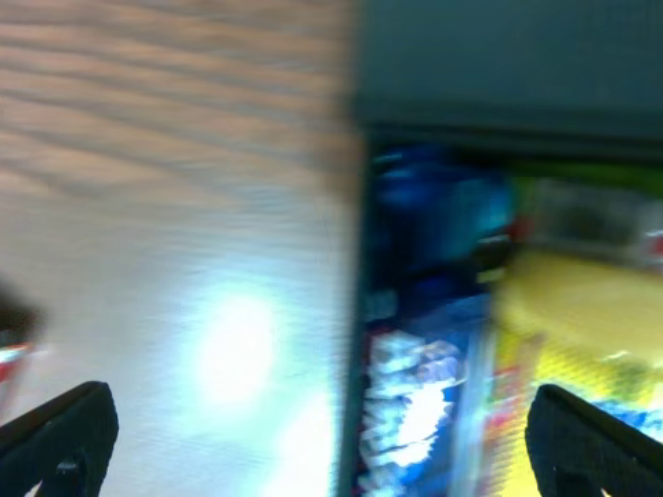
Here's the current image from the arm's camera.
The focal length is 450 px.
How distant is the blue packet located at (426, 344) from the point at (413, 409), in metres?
0.022
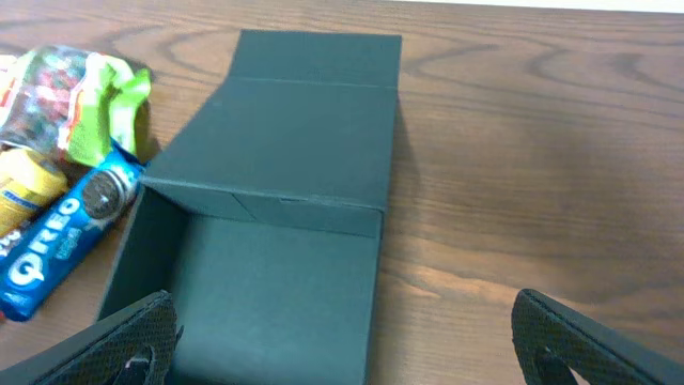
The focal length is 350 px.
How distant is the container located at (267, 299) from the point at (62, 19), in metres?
0.487
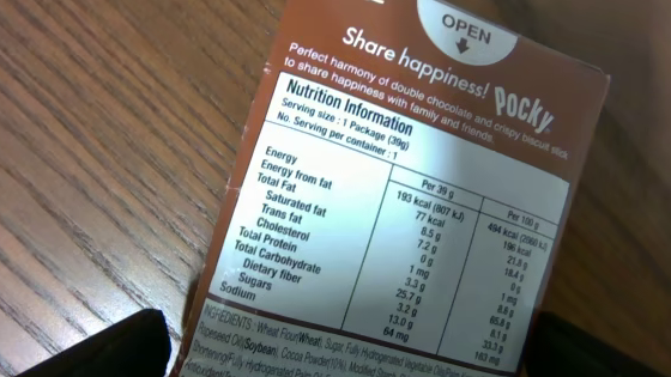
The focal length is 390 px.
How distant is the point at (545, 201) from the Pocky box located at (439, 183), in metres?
0.026
